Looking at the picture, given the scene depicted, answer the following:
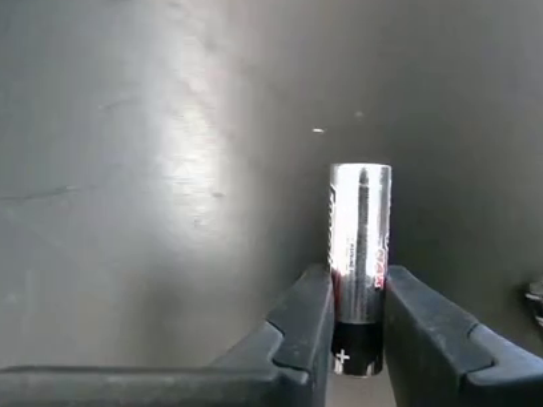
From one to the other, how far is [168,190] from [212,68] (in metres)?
0.032

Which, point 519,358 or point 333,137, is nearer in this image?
point 519,358

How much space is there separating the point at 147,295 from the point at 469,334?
0.081 m

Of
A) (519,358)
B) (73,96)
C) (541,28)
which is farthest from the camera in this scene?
(73,96)

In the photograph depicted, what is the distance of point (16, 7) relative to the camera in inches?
4.48

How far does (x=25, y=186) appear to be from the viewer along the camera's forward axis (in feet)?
0.387

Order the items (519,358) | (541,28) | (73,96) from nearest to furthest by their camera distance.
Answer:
(519,358) → (541,28) → (73,96)

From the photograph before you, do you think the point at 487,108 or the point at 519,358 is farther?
the point at 487,108

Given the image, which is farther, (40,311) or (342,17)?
(40,311)

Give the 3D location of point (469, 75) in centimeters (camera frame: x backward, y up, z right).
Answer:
(-9.7, 3.0, 4.6)

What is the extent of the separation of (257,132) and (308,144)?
1.3cm

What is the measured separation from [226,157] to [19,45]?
0.194ft

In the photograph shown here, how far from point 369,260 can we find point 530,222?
41 mm

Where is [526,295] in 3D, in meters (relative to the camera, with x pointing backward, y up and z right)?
(-0.099, -0.023, 0.062)

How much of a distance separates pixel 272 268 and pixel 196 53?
56mm

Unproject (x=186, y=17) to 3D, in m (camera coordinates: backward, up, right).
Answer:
(-0.107, 0.044, -0.020)

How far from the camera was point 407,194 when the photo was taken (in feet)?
0.334

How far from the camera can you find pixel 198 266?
11.2 cm

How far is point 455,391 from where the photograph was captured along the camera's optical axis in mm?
57

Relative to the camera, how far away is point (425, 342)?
0.068 m

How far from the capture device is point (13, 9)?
0.114m

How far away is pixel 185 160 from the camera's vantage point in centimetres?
11.0

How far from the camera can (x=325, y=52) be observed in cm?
10.2
